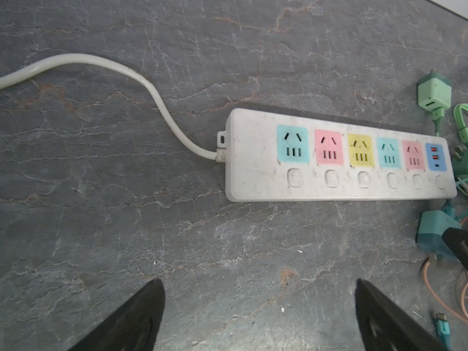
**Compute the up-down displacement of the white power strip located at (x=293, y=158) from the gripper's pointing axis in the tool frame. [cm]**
0.8 centimeters up

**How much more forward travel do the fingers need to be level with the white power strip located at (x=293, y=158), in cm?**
11.9 centimeters

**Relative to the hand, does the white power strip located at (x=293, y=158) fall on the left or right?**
right

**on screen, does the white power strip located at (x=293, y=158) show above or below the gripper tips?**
above

